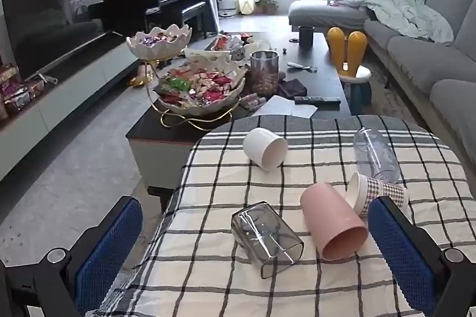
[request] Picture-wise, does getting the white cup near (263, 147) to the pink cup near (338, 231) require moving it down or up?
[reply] Down
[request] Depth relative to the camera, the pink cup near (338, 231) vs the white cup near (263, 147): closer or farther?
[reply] Closer
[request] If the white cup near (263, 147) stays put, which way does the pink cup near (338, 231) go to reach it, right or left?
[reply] Left
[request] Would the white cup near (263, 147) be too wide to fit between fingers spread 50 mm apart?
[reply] Yes
